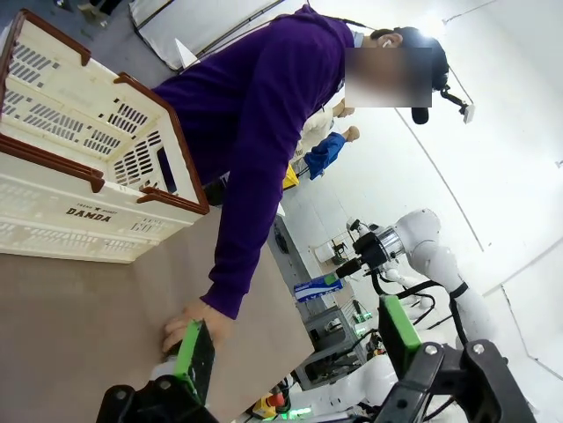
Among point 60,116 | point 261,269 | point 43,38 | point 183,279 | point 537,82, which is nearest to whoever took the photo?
point 43,38

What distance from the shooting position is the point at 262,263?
1.092 m

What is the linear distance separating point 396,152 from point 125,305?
3.684 m

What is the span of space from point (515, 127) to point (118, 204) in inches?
167.91

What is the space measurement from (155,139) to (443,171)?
3632mm

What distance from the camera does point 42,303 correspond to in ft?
1.123

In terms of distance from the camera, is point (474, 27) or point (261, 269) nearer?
point (261, 269)

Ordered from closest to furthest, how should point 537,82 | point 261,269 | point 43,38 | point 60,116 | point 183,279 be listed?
point 43,38
point 60,116
point 183,279
point 261,269
point 537,82

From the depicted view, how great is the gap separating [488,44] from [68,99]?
4572 mm

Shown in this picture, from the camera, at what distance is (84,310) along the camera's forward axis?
40.6cm

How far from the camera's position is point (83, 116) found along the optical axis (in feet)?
1.516

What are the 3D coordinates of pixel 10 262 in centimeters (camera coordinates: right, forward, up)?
(-36.0, 32.3, -5.9)

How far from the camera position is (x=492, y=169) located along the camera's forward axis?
125.83 inches

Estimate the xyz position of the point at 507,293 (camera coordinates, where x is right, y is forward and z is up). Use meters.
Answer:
(2.790, 3.096, -0.910)

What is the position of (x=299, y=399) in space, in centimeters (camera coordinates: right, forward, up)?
(7.3, 91.5, -58.1)

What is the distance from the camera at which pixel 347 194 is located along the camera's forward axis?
3801mm

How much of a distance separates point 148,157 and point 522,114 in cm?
425.3

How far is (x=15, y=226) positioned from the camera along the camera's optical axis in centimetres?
28.9

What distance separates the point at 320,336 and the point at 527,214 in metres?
2.911

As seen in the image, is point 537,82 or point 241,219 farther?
point 537,82

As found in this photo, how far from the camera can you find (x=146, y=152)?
0.563 m

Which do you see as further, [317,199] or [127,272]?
[317,199]

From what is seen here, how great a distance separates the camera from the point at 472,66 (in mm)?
3191
